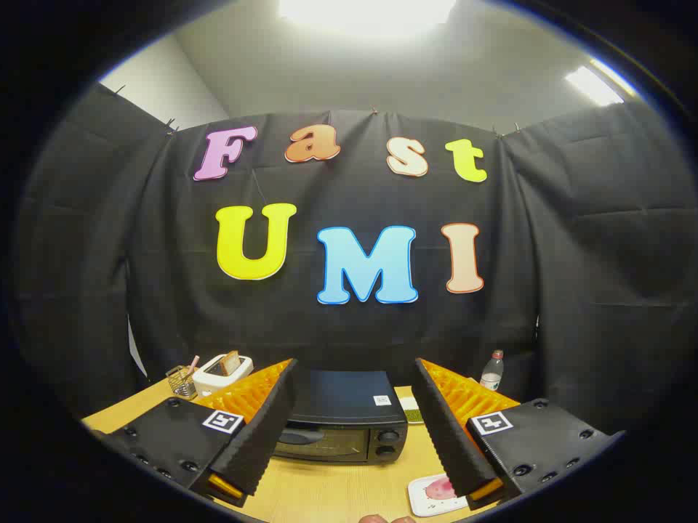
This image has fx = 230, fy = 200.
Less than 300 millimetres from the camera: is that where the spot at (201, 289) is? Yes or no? No.
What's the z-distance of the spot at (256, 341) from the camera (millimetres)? 733 millimetres.
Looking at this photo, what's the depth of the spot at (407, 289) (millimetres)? 793 millimetres.
